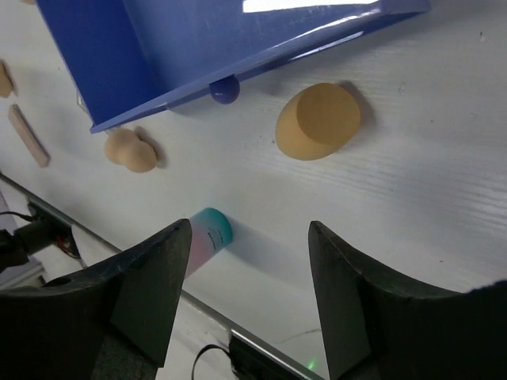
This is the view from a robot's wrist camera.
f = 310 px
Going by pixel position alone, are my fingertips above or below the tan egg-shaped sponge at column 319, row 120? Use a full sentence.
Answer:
The fingertips appear below the tan egg-shaped sponge at column 319, row 120 in the camera image.
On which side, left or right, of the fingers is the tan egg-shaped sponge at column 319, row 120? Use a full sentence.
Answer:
Measured against the claw, the tan egg-shaped sponge at column 319, row 120 lies right.
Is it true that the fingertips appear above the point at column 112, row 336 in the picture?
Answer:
Yes.
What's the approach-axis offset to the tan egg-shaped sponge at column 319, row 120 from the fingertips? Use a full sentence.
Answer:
The approach depth from the fingertips to the tan egg-shaped sponge at column 319, row 120 is about 6 cm.
